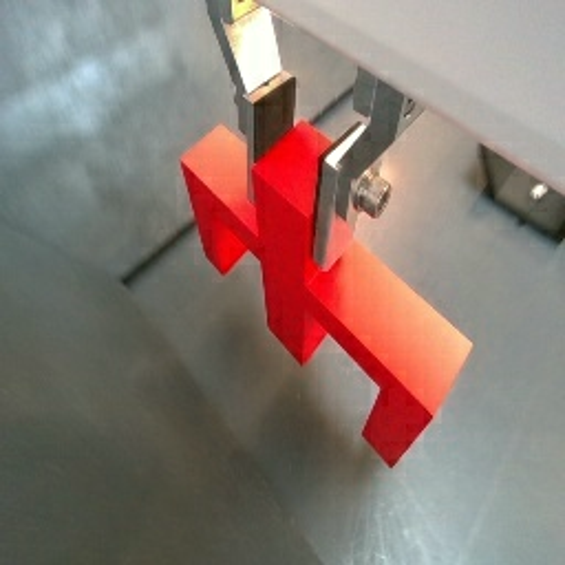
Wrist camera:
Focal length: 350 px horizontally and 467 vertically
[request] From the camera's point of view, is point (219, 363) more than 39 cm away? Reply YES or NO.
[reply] NO
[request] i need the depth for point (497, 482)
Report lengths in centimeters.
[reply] 21 cm
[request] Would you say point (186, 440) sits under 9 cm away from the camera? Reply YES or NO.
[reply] NO
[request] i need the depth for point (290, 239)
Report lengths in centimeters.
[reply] 15 cm
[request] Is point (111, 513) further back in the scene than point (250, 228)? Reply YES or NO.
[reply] NO
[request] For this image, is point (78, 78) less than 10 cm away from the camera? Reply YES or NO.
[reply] NO
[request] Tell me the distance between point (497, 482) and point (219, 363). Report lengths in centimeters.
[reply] 19 cm
